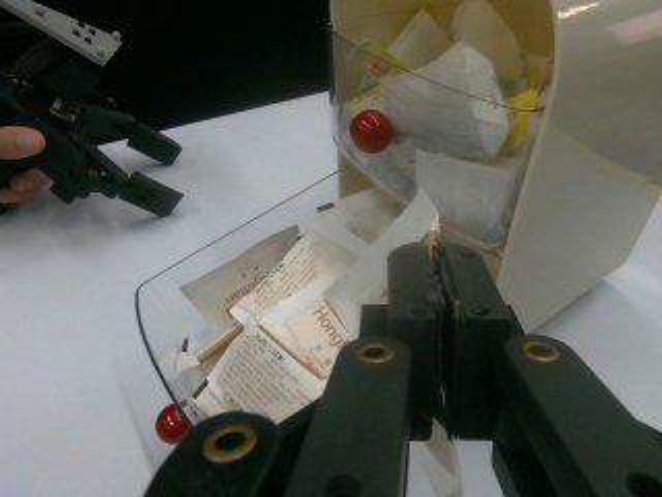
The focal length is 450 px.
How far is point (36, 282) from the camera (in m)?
0.291
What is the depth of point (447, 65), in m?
0.154
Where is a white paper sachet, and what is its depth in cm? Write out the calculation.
Pixel: (441, 98)
Edges: (428, 66), (470, 156)
Size in the image = √((470 - 428)² + (156 - 66)²) = 99 px
Physical size ≈ 3.5 cm
Distance = focal length · physical size / size in the image = 450 · 3.5 / 99 = 15.9 cm
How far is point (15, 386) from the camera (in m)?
0.236
